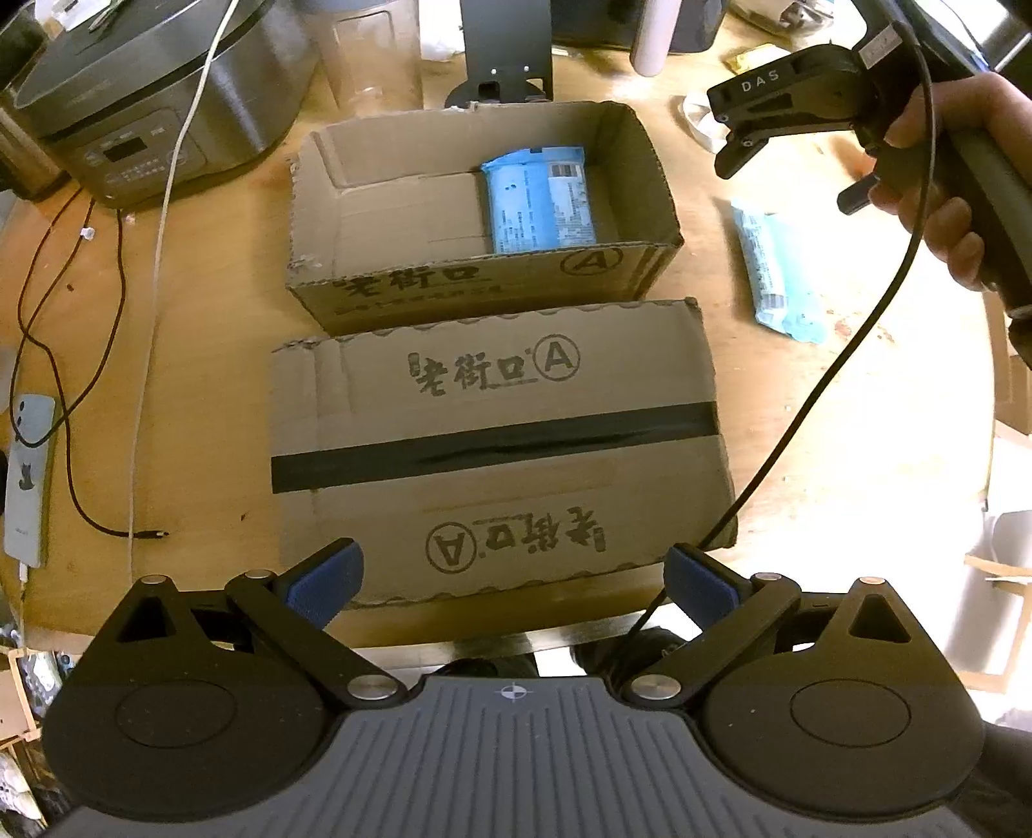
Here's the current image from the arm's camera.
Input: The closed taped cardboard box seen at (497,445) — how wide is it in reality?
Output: 13.0 cm
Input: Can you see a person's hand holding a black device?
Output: Yes, on the right.
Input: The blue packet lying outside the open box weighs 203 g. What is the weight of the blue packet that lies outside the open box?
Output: 203 g
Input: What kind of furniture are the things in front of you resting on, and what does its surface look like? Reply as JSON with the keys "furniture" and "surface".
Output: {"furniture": "table", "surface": "light brown wood"}
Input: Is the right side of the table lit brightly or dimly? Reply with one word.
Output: Brightly
